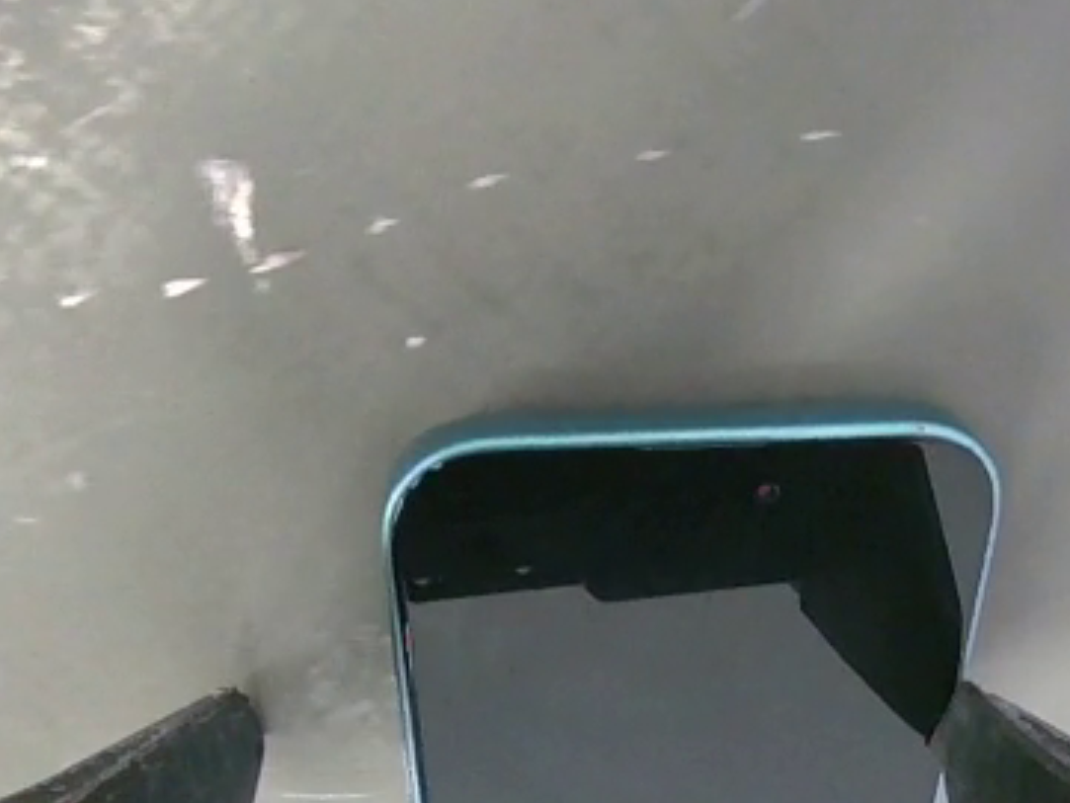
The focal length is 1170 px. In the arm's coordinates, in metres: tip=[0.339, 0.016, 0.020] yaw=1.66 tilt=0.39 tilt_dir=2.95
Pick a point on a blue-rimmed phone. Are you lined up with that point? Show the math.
Blue-rimmed phone: at (683, 629)
Going straight down, the gripper lands at: (593, 693)
Error right in the picture ≈ 0.012 m
Error up in the picture ≈ 0.010 m
Picture right, in the arm's axes = (cos(yaw), sin(yaw)) = (cos(1.66), sin(1.66)) = (-0.089, 0.996)
Picture up, in the arm's axes = (-sin(yaw), cos(yaw)) = (-0.996, -0.089)
Move = error right × picture right + error up × picture up = 0.012 × (-0.089, 0.996) + 0.010 × (-0.996, -0.089) = (-0.011, 0.011) m
Goal = tip + move = (0.339, 0.016) + (-0.011, 0.011) = (0.328, 0.027) m
Length of the move = √((-0.011)² + 0.011²) = 0.016 m
Lined up (within 0.02 m)? 0.016 < 0.02, so yes
